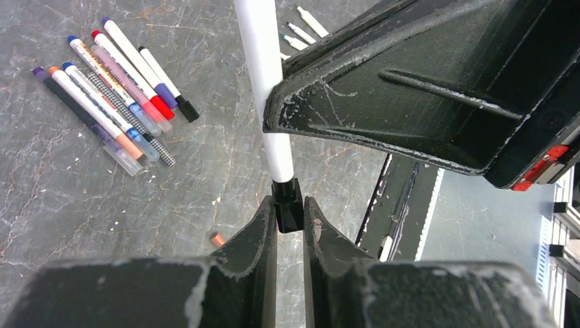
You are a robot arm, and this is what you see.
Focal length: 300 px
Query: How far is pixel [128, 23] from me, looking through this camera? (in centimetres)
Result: 35 cm
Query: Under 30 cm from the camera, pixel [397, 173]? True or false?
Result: false
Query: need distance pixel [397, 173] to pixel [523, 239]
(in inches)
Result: 15 in
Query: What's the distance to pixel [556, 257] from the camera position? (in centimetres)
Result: 67 cm
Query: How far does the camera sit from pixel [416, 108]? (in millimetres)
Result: 99 mm
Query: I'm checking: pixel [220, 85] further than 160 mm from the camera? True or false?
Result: true
